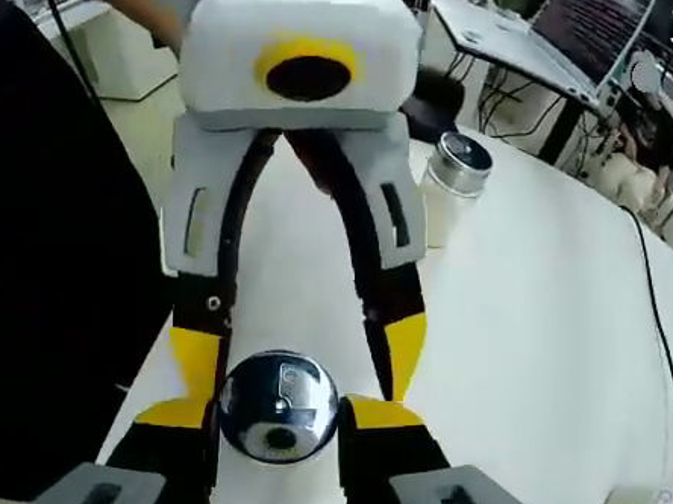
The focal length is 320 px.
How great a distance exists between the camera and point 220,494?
139 mm

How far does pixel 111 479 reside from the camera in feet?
0.14

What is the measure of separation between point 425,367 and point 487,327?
0.07 metres

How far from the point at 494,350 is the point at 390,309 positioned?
0.15m

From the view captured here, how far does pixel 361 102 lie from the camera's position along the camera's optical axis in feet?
0.25

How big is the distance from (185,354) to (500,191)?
0.36 m

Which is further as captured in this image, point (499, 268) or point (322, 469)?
point (499, 268)

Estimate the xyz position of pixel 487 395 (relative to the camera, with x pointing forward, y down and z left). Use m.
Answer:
(0.200, 0.103, -0.116)

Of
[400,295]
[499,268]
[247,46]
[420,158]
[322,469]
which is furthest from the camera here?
[420,158]

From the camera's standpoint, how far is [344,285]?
237 mm

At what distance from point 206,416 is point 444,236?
8.92 inches

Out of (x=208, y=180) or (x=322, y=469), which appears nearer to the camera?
(x=208, y=180)

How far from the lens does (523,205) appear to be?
0.33 metres

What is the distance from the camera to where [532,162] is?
0.40m

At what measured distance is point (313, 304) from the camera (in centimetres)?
22.4

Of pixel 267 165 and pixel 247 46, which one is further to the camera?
pixel 267 165

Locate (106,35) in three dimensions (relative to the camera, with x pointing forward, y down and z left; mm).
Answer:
(1261, -1405, 1352)

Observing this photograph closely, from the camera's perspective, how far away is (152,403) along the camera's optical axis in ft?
0.53

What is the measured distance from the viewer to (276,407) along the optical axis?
0.10 meters

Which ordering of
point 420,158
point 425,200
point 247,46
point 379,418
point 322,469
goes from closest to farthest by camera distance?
point 247,46 < point 379,418 < point 322,469 < point 425,200 < point 420,158

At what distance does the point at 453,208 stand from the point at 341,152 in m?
0.14

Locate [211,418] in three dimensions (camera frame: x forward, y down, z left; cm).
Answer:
(9.2, 5.7, 4.0)

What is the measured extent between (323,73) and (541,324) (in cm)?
28.2
